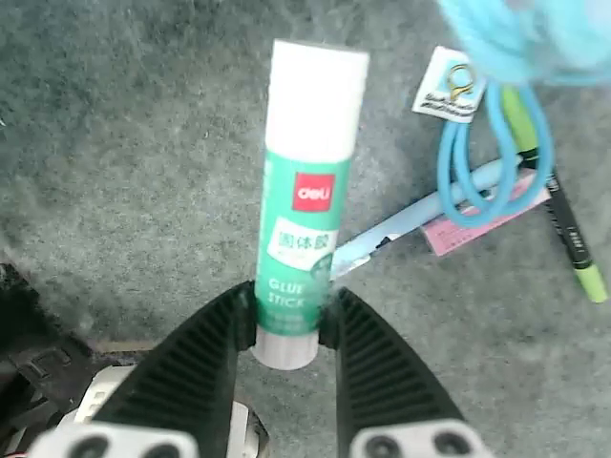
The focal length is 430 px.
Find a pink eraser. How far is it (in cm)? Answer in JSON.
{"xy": [444, 236], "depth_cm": 22.6}
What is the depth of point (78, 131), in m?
0.222
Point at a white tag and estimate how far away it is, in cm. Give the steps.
Location: (451, 91)
Edge pixels: (423, 76), (480, 97)
Span in pixels = sqrt((480 - 423)^2 + (97 - 76)^2) = 61 px
True span ≈ 2.9 cm
Distance = focal length * true span / span in pixels = 430 * 2.9 / 61 = 20.4 cm
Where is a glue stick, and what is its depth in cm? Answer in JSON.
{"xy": [317, 81], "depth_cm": 9.4}
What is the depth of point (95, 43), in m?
0.210
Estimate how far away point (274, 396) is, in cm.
26.3
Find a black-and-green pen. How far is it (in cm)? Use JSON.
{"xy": [525, 134], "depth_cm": 21.1}
